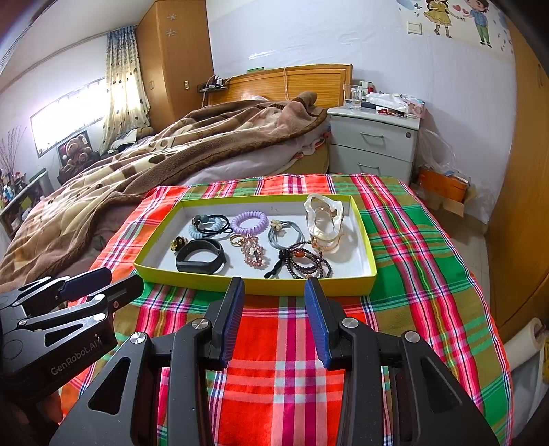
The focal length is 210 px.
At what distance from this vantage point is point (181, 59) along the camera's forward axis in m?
1.375

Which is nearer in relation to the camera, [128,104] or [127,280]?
[127,280]

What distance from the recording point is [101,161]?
1.104m

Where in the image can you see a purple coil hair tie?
(249, 221)

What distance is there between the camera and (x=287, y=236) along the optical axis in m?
0.279

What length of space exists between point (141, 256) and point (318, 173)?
84.2 cm

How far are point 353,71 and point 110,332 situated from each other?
1.500 m

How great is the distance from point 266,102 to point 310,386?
1.430 m

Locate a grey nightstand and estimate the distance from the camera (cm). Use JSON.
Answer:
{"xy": [374, 140], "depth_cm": 73.9}

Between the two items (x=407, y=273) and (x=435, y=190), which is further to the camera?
(x=435, y=190)

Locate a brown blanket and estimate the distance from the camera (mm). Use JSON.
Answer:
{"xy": [192, 151], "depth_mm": 601}

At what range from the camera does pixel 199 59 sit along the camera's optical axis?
1.492m

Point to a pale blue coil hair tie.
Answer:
[194, 233]

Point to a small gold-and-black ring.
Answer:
(177, 243)

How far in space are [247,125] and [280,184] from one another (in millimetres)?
789

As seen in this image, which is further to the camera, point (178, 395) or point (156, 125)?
point (156, 125)

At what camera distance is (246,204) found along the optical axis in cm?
32.0

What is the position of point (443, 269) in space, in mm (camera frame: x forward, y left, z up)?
(199, -216, -49)

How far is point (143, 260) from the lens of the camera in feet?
0.781

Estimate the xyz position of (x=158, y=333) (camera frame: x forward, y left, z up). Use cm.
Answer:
(17.9, 12.0, -10.9)

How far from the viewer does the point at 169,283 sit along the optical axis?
0.226m

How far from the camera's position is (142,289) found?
0.139m

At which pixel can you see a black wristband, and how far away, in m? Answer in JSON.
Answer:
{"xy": [201, 256], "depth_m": 0.264}
